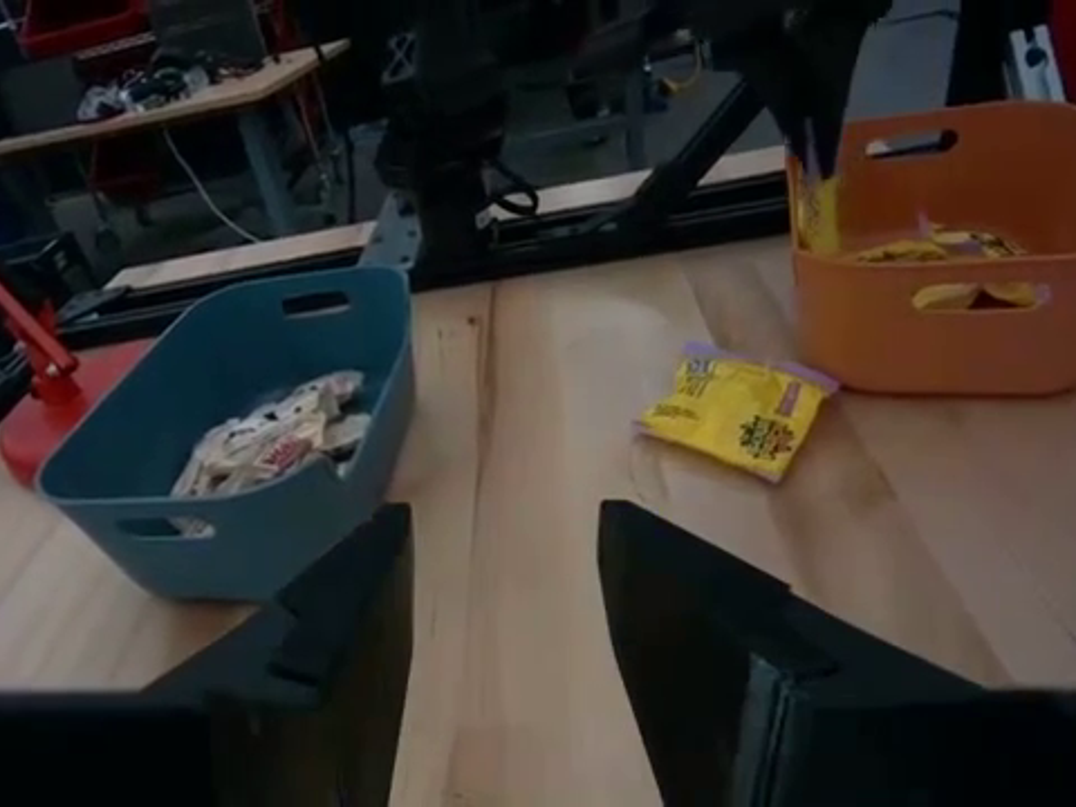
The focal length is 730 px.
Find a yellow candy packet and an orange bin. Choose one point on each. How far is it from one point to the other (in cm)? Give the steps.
Yellow candy packet: at (736, 413), depth ≈ 35.2 cm
Orange bin: at (1032, 178), depth ≈ 40.6 cm
Difference across the image ≈ 23.4 cm
Depth difference = 40.6 − 35.2 = 5.4 cm
Straight-line distance = √(difference across the image² + depth difference²) = √(23.4² + 5.4²) = 24.0 cm
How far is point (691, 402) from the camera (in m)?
0.367
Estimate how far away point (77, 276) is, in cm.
226.6
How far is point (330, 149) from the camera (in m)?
3.538
